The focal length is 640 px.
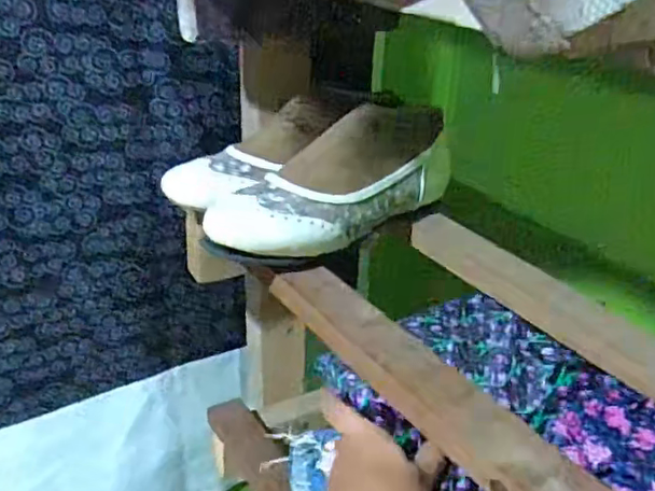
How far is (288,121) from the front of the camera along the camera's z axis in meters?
0.546

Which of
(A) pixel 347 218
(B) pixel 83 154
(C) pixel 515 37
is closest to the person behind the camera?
(C) pixel 515 37

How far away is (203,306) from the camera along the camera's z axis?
72.5 centimetres

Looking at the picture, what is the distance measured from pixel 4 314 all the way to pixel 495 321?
0.444 meters

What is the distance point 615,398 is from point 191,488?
0.630 m

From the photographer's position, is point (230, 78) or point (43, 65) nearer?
point (43, 65)

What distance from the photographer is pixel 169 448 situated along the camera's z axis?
80.0cm

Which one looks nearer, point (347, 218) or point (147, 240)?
point (347, 218)

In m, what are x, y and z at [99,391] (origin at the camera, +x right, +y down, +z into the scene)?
(-0.246, 0.158, 0.693)

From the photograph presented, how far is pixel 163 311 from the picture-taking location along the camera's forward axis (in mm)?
699

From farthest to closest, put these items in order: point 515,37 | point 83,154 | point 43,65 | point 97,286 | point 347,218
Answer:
point 97,286
point 83,154
point 43,65
point 347,218
point 515,37

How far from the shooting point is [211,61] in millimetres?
596

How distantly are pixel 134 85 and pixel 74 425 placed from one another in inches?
14.60

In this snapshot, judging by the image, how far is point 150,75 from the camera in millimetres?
583

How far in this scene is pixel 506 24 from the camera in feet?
0.607

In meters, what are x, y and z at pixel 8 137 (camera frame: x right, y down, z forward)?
(-0.270, -0.092, 0.543)

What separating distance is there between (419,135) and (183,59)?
0.226 m

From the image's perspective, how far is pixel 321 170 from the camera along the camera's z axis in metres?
0.478

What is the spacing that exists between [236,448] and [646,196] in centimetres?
49.9

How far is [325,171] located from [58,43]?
25.5 cm

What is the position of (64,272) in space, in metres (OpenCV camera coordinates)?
(-0.255, 0.027, 0.621)

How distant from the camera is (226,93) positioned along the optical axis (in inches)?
24.11
